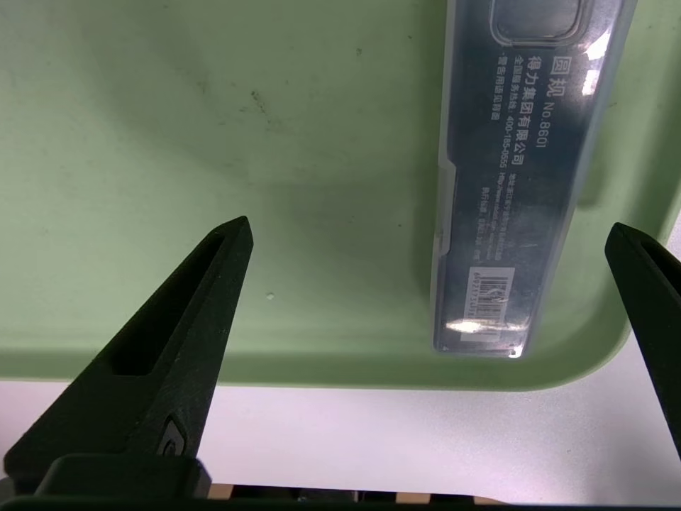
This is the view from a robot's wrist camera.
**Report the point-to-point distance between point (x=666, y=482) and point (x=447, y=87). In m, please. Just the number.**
0.258

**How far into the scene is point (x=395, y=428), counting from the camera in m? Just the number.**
0.230

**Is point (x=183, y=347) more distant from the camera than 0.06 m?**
Yes

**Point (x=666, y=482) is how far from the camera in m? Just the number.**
0.230

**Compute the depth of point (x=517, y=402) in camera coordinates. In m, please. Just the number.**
0.200

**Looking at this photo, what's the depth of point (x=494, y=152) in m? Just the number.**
0.105

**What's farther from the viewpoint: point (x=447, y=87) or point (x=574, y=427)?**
point (x=574, y=427)

